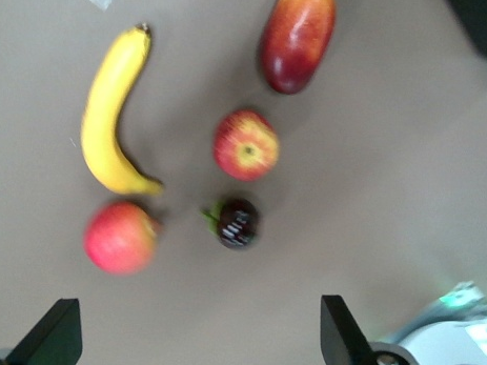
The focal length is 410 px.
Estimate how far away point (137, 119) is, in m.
0.457
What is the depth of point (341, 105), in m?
0.483
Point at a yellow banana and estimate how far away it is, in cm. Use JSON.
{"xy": [113, 109], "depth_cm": 41.8}
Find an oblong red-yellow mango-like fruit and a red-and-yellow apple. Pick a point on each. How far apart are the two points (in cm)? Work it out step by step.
Oblong red-yellow mango-like fruit: pixel (297, 32), depth ≈ 38.9 cm
Red-and-yellow apple: pixel (245, 144), depth ≈ 41.8 cm
Gap in the image plane ≈ 11.7 cm
Depth gap = 41.8 - 38.9 = 2.9 cm
Total distance = √(gap in the image plane² + depth gap²) = √(11.7² + 2.9²) = 12.1 cm
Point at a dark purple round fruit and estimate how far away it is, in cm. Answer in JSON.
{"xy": [237, 223], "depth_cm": 46.8}
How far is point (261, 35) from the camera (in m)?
0.440
